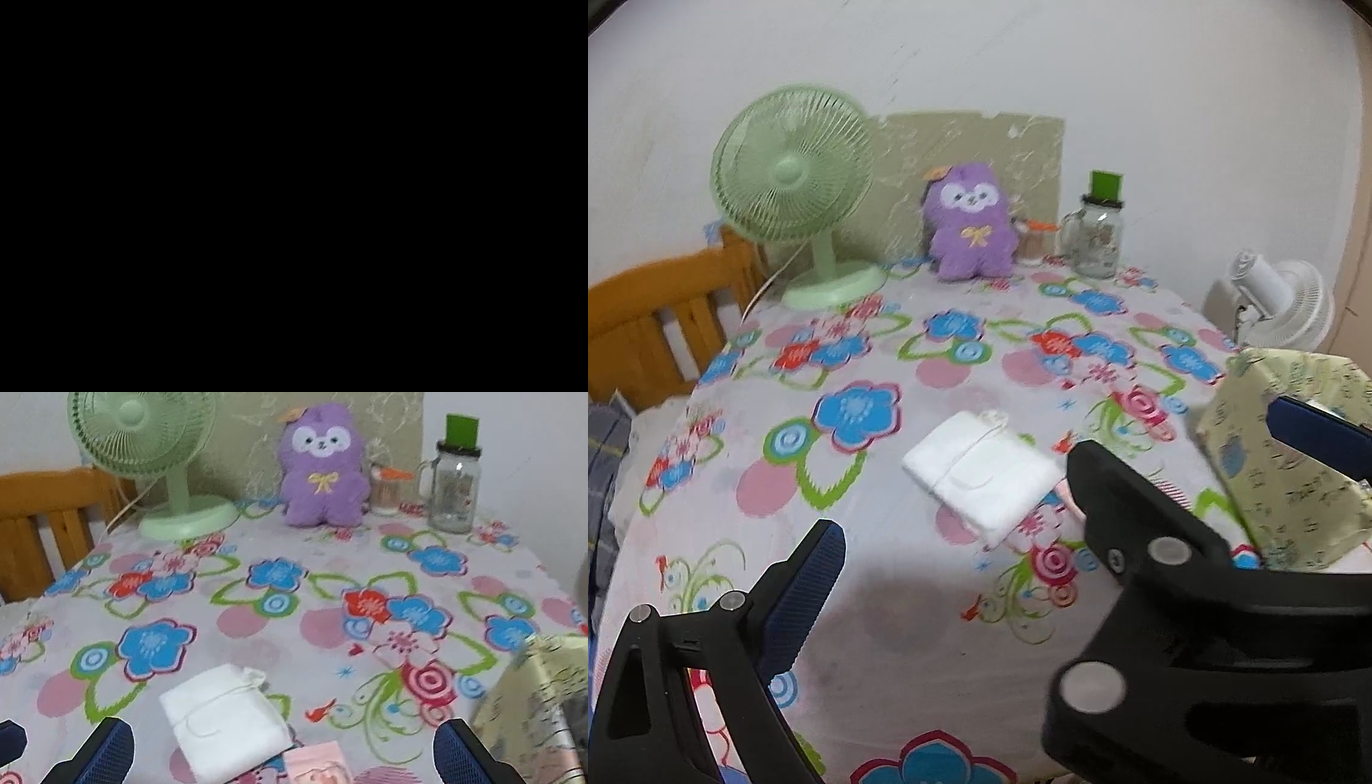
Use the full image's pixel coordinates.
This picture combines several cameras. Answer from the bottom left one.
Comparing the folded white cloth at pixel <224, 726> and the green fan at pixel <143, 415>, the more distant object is the green fan.
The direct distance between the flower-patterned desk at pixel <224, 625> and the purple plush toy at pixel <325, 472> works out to 11.9 inches.
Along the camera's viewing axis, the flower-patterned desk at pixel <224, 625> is 14.9 inches out.
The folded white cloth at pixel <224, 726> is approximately 2.9 inches in width.
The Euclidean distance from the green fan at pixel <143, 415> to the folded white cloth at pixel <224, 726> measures 15.5 inches.
